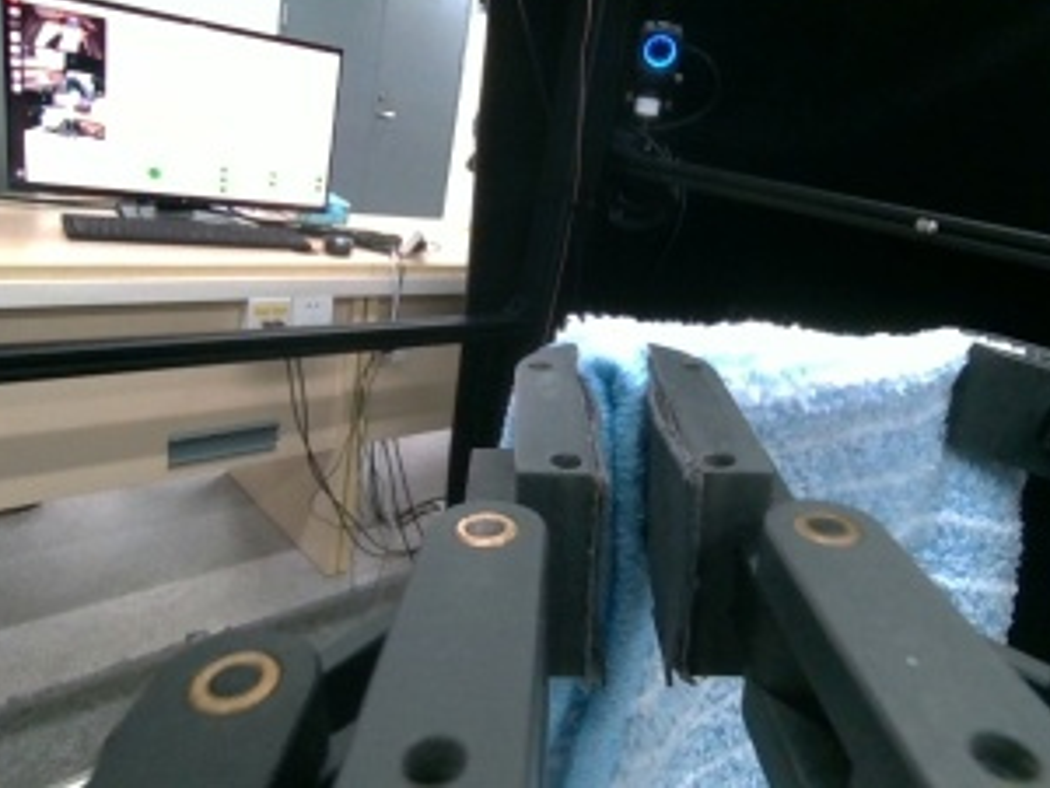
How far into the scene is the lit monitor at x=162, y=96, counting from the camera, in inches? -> 57.9 inches
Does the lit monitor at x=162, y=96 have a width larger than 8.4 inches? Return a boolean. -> True
